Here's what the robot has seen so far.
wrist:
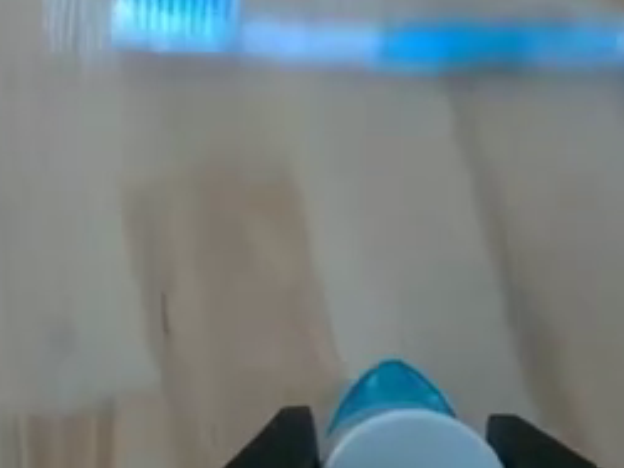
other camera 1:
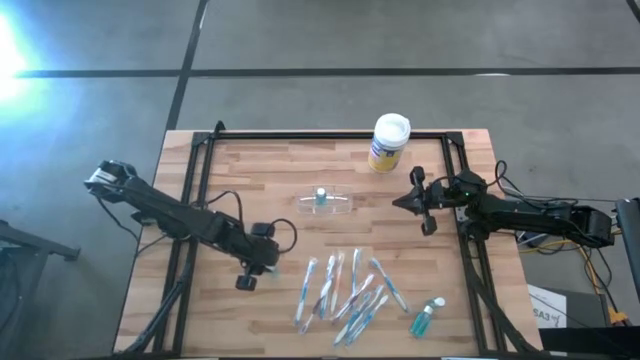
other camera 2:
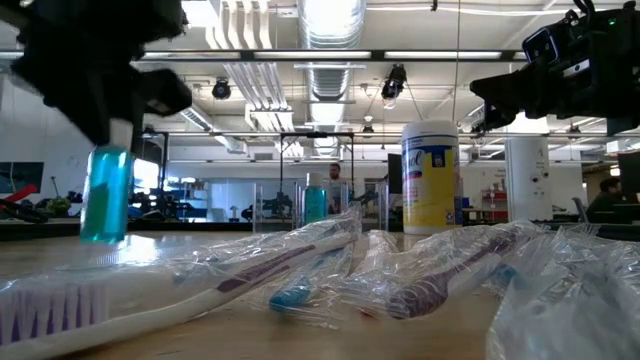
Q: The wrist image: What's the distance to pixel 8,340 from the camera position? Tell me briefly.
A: Pixel 8,340 is at a depth of 18.5cm.
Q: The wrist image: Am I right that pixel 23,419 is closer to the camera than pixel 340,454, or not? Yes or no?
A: no
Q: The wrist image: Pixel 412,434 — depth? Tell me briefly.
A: The camera's distance to pixel 412,434 comes out to 8.6cm.
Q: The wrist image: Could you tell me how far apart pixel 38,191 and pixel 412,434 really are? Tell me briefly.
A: The real-world distance between pixel 38,191 and pixel 412,434 is approximately 13.5cm.
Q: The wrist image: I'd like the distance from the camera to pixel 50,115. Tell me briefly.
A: Pixel 50,115 is at a depth of 19.8cm.
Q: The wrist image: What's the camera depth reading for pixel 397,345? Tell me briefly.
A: The z-distance from the camera to pixel 397,345 is 19.0cm.
